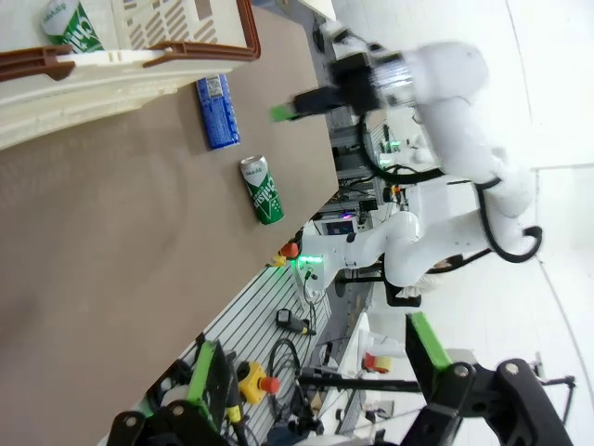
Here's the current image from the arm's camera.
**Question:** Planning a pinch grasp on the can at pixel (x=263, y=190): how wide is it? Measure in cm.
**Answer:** 5.0

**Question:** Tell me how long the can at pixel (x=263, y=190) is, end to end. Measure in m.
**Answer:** 0.140

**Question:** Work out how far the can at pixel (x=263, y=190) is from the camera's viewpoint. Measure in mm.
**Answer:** 640

